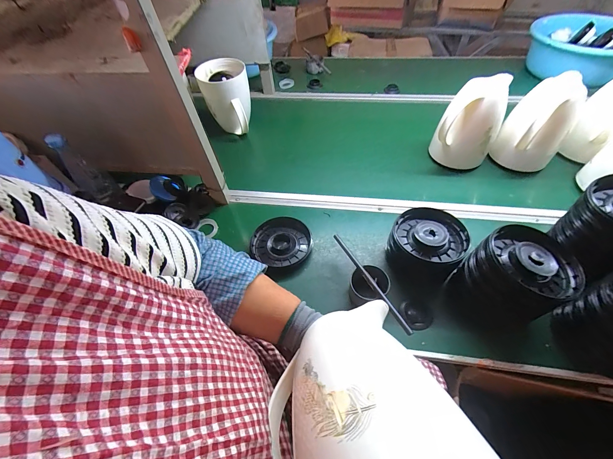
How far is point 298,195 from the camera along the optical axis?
71.1 centimetres

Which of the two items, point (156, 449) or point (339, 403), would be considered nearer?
point (156, 449)

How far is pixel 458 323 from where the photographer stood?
53.0cm

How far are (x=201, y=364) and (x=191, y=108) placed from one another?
0.498m

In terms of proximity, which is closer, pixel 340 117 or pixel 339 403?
pixel 339 403

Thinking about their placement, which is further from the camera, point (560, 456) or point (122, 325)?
point (560, 456)

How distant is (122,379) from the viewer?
0.570 ft

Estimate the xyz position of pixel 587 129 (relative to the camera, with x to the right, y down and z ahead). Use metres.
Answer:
(0.679, -0.242, 0.654)

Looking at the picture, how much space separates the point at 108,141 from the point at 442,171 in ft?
2.763

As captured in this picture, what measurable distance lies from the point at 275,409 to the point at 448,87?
1157 mm

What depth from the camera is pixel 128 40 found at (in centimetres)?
41.9

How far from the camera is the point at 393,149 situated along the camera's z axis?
801 millimetres

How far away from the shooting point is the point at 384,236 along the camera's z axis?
650mm

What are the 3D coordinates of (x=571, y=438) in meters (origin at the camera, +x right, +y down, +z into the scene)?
(0.542, 0.427, 0.553)

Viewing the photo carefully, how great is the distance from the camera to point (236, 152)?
0.855 m

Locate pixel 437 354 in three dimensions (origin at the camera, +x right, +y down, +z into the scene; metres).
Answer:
(0.236, 0.225, 0.488)

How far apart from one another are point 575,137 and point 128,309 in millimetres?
967

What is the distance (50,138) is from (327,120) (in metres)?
0.678

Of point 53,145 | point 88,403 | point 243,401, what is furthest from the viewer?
point 53,145

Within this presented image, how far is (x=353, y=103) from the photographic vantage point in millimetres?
894

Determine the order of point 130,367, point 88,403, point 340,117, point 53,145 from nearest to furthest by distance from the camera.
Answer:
1. point 88,403
2. point 130,367
3. point 53,145
4. point 340,117

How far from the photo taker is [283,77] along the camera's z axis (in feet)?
3.332

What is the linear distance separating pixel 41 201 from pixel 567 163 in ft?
3.367
